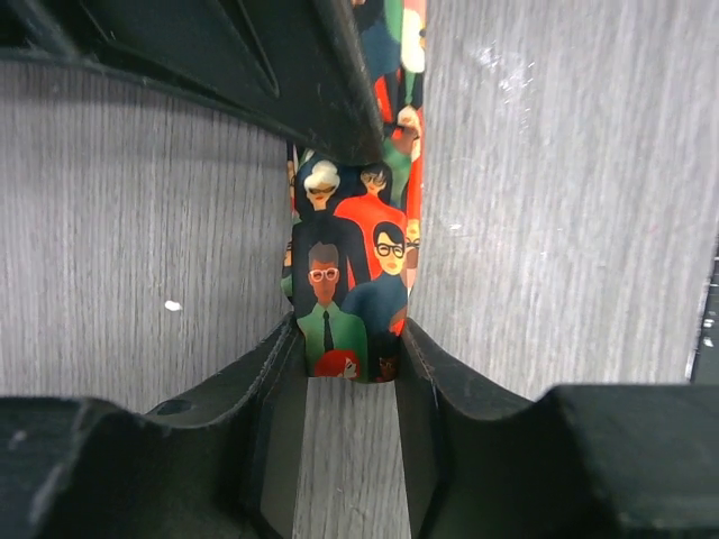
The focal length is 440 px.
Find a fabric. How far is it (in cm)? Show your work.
Position in the image: (353, 247)
Edges: (290, 186), (420, 192)
Size in the image = sqrt((420 - 290)**2 + (192 - 186)**2) = 130 px
Real size ~ 3.9 cm
Distance from the camera = focal length * real size / size in the image = 440 * 3.9 / 130 = 13.2 cm
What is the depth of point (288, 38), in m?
0.079
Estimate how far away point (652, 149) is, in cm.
15.1
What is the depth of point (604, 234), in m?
0.154
